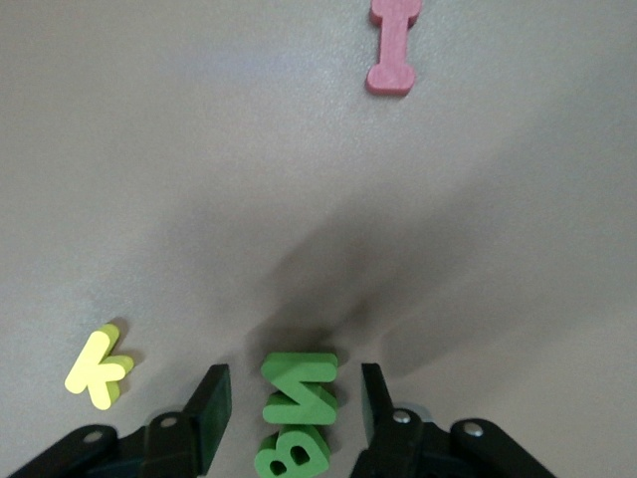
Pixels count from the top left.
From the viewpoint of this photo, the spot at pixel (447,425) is 16.9 centimetres away.
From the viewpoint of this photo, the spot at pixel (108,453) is 10.3 centimetres away.
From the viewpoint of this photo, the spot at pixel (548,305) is 15.5 centimetres away.
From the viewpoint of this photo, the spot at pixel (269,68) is 14.1 centimetres away.
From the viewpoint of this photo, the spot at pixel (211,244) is 15.7 centimetres away.
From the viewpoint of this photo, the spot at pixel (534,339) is 15.8 centimetres away.
